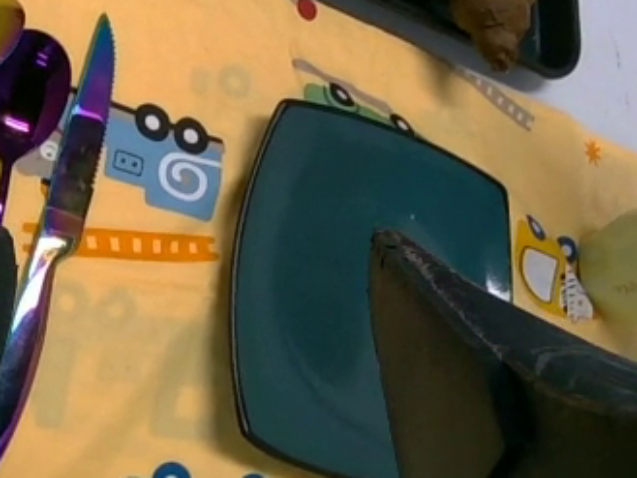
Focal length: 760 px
Approach-axis distance from fingertips to the purple knife @ [66, 192], please. In centimetres, please. Digits only.
Answer:
12.1
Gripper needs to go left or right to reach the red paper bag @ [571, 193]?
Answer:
No red paper bag in view.
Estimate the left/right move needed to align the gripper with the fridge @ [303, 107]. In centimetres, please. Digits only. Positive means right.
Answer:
No fridge in view.
